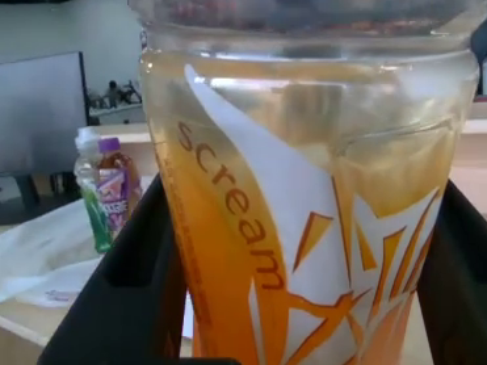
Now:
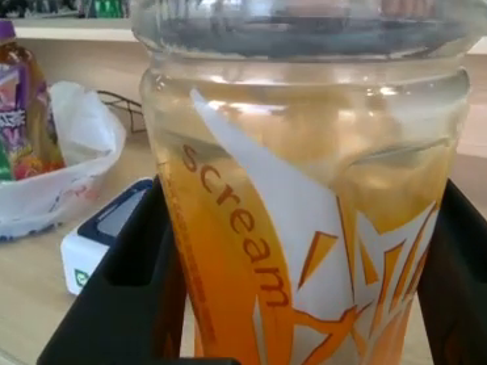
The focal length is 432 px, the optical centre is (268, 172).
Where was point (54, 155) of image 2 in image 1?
hidden
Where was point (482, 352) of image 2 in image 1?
on the gripper
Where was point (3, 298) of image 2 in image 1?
hidden
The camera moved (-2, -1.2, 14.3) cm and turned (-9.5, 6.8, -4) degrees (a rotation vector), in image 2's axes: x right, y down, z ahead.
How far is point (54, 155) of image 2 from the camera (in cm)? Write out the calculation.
In image 1: hidden, so can't triangulate
Estimated depth ≈ 51.5 cm
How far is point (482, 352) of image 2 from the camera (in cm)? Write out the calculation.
In image 1: it moves with the camera, so can't triangulate
Estimated depth ≈ 7.1 cm
